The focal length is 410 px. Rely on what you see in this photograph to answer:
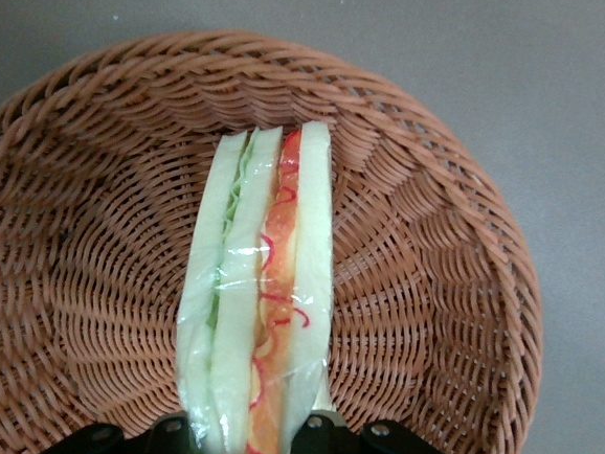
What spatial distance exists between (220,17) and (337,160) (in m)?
0.10

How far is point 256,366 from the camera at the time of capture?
0.12 meters

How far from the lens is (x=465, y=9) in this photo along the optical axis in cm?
20.2

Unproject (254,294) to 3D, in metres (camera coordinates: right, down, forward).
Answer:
(-0.015, 0.022, 0.131)

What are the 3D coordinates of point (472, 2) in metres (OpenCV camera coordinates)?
(0.085, -0.112, 0.201)

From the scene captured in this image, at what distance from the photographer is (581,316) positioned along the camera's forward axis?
0.23 m

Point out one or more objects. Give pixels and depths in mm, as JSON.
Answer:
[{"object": "sandwich", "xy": [258, 313], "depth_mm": 128}]

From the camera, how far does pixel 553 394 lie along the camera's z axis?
239mm

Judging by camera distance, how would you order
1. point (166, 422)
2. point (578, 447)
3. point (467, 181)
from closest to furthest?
point (166, 422)
point (467, 181)
point (578, 447)

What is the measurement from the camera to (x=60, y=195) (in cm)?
21.1

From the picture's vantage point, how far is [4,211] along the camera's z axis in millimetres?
196

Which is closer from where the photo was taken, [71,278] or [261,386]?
[261,386]

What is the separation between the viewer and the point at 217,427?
11.2 cm

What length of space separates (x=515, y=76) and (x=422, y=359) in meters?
0.16

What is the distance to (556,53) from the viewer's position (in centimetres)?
20.3

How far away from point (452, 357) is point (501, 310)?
0.156 ft

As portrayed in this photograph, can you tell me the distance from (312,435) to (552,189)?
7.38 inches

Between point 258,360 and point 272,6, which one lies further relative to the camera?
point 272,6
